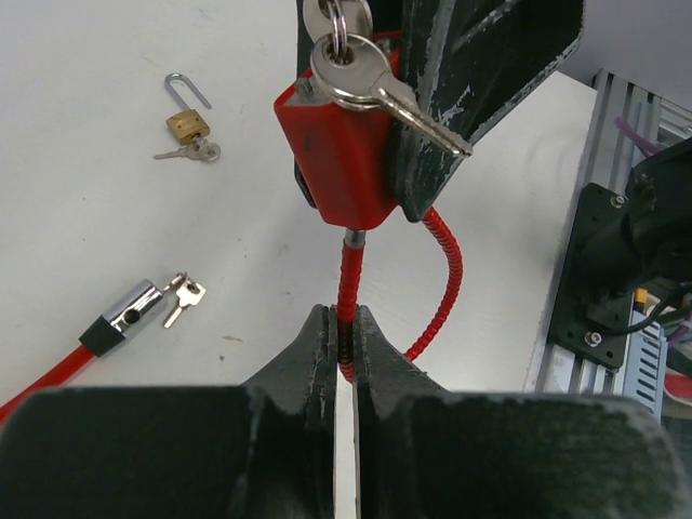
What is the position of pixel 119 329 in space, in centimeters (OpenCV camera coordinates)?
(-16.0, 4.6, 29.6)

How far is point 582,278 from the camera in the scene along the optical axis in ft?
1.327

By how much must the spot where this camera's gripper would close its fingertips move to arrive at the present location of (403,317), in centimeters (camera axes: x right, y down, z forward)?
(4.9, 2.8, 21.4)

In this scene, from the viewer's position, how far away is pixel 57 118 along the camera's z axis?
378mm

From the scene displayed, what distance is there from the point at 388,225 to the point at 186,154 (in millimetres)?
197

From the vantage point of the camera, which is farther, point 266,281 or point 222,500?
point 266,281

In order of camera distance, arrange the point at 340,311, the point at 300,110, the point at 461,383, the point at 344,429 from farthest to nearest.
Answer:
the point at 461,383 > the point at 344,429 > the point at 340,311 > the point at 300,110

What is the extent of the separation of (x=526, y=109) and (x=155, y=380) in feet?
1.583

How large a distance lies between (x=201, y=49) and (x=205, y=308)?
28.6cm

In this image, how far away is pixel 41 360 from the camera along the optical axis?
297 mm

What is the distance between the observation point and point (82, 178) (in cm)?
35.9

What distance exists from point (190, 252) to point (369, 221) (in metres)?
0.290

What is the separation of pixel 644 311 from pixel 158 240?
46.2 centimetres

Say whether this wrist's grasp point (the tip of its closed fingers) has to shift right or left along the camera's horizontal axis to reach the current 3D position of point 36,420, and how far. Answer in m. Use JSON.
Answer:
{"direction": "left", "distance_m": 0.025}

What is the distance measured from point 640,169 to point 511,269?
132 mm

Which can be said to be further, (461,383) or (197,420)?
(461,383)

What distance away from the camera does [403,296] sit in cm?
37.1

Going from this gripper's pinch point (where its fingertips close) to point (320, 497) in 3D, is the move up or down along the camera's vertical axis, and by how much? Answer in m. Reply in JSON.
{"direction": "down", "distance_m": 0.023}

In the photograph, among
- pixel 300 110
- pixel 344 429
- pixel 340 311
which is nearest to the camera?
pixel 300 110

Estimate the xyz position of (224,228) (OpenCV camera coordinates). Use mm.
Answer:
(-105, -30, 365)

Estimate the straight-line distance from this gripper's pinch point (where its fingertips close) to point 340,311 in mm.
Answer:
26

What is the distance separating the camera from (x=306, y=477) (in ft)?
0.198

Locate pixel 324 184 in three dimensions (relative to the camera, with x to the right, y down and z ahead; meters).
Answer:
(-0.005, -0.017, 0.092)

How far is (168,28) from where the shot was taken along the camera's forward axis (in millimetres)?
446

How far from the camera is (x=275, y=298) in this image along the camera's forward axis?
1.142ft

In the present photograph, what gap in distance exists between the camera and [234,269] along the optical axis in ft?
1.155

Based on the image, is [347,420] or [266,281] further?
[266,281]
